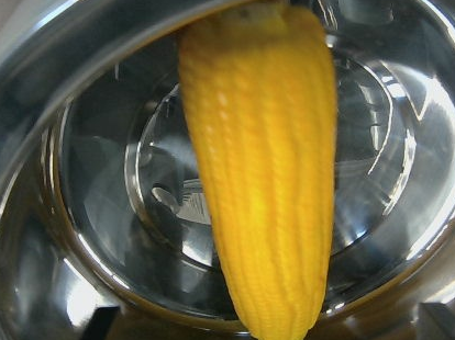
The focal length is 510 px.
Measured from the fingertips in the gripper frame, the corn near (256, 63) lies 3mm left, 80mm up and 4mm back.
